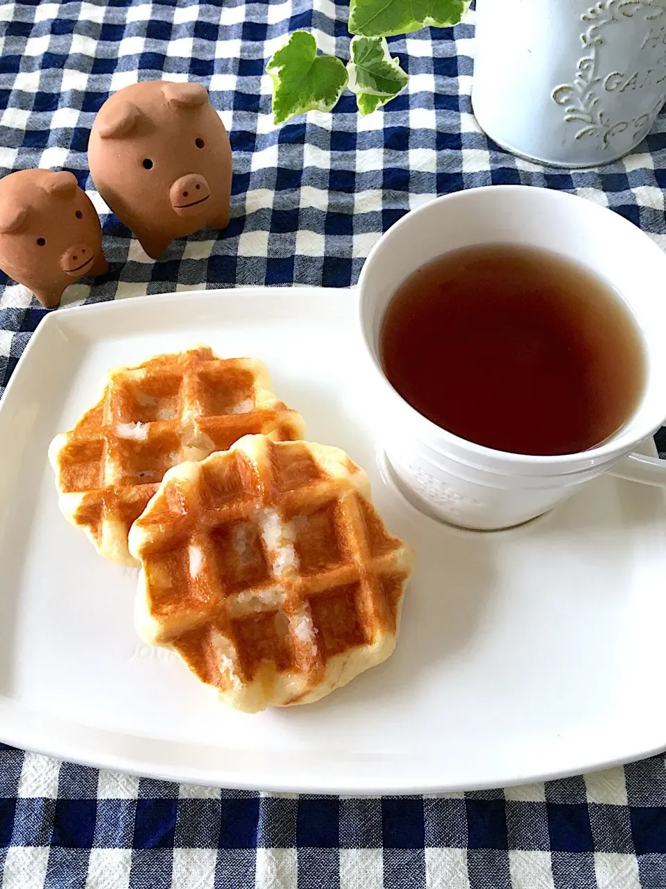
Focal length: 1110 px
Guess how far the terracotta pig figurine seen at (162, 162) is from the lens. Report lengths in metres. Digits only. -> 0.395
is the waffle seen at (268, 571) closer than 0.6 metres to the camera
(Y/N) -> Y
